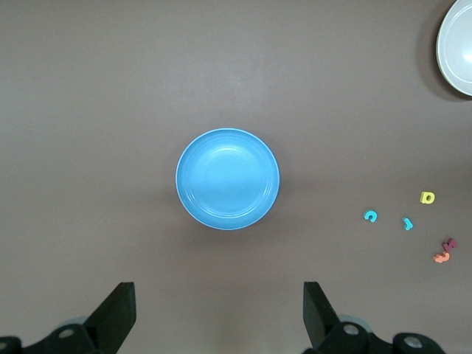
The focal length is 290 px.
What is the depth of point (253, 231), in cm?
59.0
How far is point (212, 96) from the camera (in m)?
0.540
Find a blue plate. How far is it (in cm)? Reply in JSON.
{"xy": [226, 176], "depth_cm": 56.1}
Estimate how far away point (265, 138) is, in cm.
55.6
